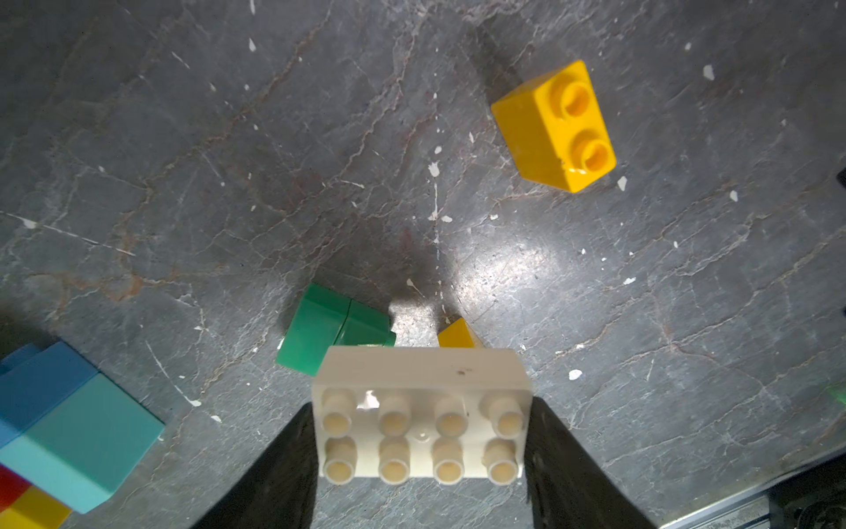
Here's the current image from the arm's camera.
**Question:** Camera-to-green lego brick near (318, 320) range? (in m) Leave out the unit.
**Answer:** 0.12

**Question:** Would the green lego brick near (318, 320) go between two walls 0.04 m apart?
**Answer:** Yes.

